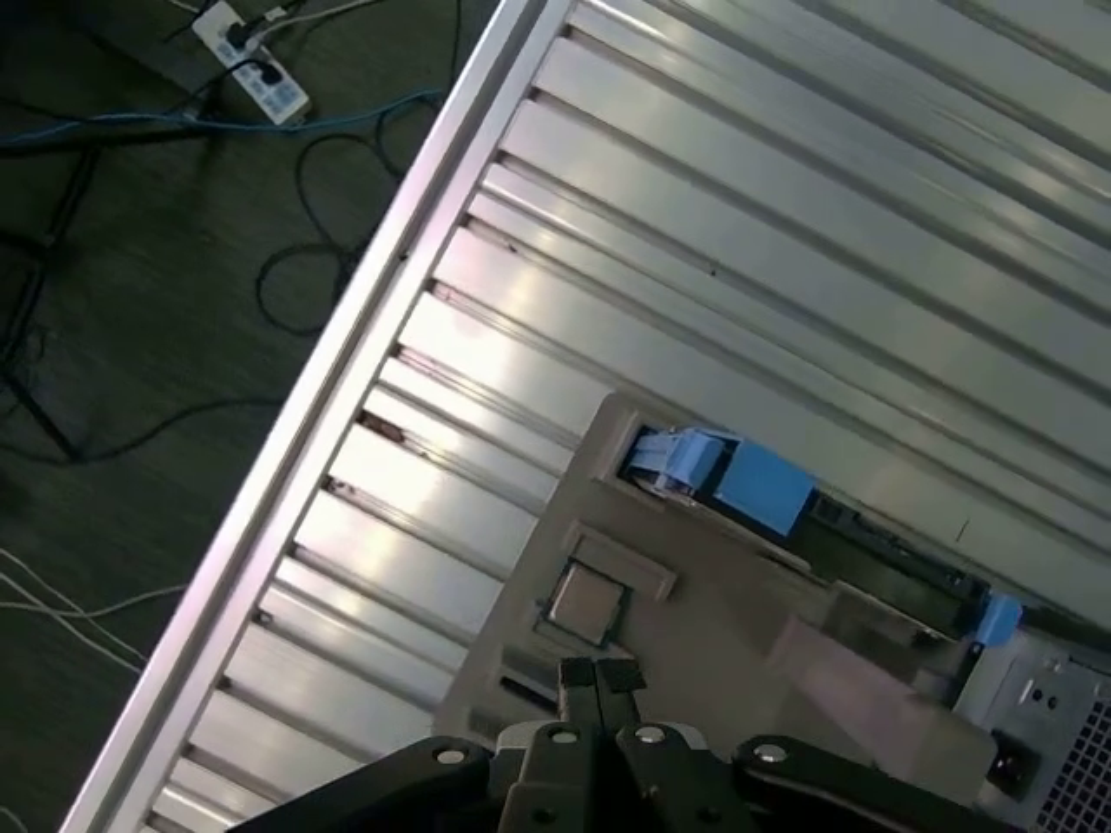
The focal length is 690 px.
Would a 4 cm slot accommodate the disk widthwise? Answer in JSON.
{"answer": true}
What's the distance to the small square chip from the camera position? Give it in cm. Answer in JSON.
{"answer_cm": 35.4}
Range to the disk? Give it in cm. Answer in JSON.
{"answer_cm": 21.3}
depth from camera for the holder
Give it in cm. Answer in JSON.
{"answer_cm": 36.3}
